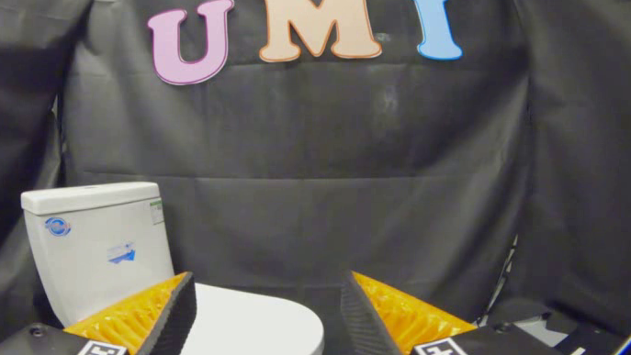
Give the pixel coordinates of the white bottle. Can't see any white bottle.
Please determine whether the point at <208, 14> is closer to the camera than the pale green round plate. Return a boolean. Not in view.
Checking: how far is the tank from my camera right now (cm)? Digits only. 44.0
